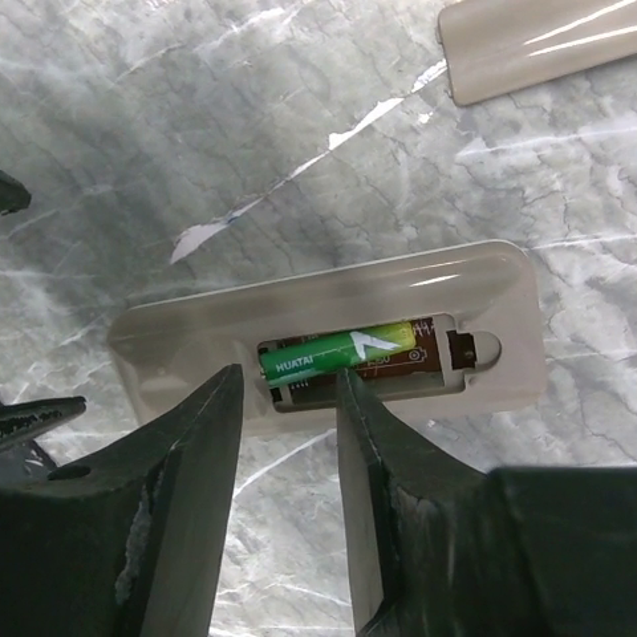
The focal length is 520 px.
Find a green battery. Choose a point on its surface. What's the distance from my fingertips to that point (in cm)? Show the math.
Where the fingertips would meet: pixel (286, 381), depth: about 14.9 cm
Green battery: pixel (285, 365), depth: about 14.6 cm
Ahead = object depth - fingertip depth = 14.6 - 14.9 = -0.3 cm
Right of the fingertips: about 0.0 cm
Down from the fingertips: about -0.5 cm
Straight-line distance = sqrt(ahead^2 + right^2 + down^2) = sqrt((-0.3)^2 + 0.0^2 + (-0.5)^2) = 0.6 cm
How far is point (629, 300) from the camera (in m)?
0.15
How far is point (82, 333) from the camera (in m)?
0.19
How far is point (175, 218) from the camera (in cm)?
16.7
